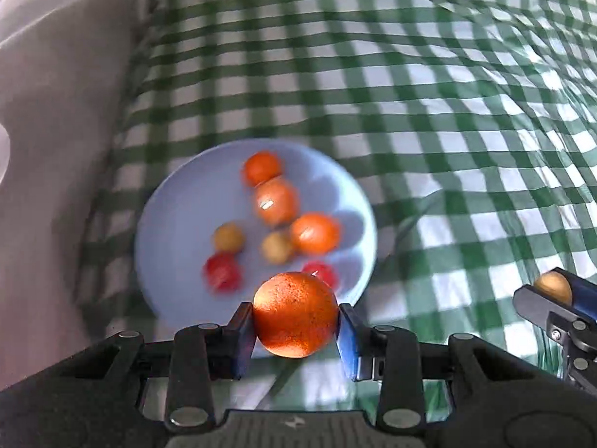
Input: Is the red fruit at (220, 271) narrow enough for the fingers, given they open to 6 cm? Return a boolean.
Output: True
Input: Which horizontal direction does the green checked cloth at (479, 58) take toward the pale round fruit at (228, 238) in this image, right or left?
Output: Left
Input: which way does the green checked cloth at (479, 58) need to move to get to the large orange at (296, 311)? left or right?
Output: Left
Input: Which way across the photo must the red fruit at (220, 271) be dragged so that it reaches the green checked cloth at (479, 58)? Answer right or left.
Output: Right
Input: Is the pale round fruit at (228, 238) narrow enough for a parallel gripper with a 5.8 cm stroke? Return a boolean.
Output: True
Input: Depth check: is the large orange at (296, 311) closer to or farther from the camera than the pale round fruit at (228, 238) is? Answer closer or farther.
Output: Closer
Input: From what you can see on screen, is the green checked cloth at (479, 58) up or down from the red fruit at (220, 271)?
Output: Up
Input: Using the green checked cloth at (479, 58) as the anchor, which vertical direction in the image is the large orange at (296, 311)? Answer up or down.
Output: Down
